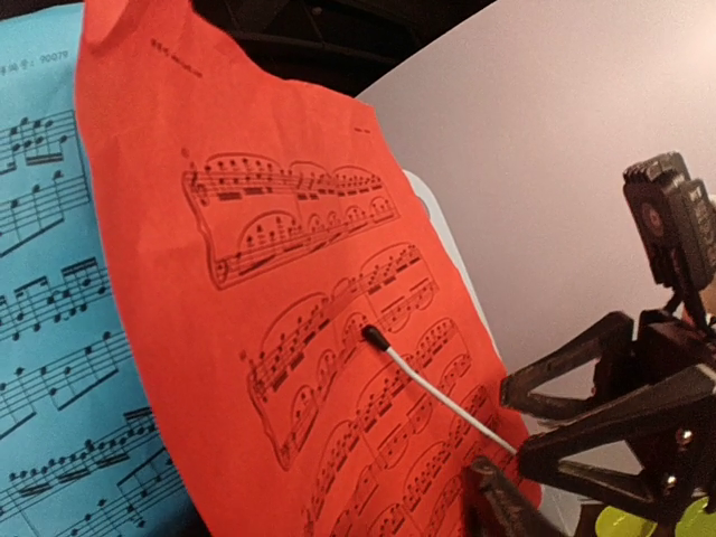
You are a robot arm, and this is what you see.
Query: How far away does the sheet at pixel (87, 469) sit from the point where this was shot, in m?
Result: 0.070
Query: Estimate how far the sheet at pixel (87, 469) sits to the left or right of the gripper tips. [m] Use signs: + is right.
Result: -0.073
